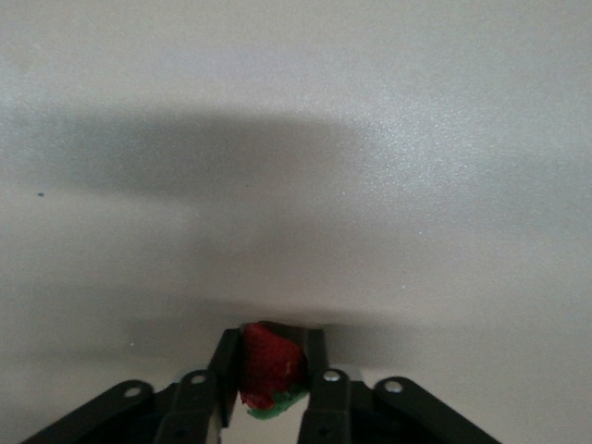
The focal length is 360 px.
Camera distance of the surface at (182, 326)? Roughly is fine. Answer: ~6in.
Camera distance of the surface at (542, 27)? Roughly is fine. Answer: ~5in.
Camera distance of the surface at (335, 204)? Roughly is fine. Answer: ~6in.
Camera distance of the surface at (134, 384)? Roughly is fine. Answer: ~5in.
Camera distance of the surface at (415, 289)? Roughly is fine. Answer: ~6in.
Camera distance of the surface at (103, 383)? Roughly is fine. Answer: ~6in.
